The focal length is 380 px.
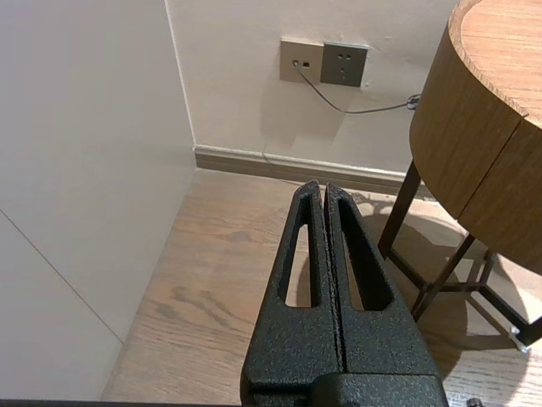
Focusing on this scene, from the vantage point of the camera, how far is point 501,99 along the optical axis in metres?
0.324

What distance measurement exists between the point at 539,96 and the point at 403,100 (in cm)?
45.5

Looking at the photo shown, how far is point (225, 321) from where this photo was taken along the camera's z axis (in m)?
0.754

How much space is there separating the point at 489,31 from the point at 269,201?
0.635 meters

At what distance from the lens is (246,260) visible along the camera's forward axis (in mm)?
849

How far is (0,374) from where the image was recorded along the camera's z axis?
1.463ft

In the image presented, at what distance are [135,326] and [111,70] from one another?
0.474 meters

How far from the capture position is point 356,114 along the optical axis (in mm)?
818

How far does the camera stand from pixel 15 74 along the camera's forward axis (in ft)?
1.369

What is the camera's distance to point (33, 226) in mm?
472

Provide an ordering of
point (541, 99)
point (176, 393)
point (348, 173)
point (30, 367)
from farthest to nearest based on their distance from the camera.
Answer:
point (348, 173) > point (176, 393) > point (30, 367) > point (541, 99)

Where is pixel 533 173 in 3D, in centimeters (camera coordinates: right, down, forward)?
(23.8, -2.7, 32.4)

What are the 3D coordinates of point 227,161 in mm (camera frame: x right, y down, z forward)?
(-113, -112, 992)

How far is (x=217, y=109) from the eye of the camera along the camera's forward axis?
884 millimetres

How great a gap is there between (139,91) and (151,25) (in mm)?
121

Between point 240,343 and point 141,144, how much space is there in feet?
1.386

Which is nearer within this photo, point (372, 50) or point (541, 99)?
point (541, 99)

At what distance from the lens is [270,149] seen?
94.7 centimetres

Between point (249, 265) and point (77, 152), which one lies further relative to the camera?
point (249, 265)

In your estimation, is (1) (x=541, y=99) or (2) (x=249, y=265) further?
(2) (x=249, y=265)

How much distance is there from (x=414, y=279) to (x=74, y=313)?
0.636 metres

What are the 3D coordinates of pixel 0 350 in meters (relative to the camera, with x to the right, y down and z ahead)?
(-0.312, 0.170, 0.444)

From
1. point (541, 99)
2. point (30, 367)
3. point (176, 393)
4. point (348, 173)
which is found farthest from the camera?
point (348, 173)
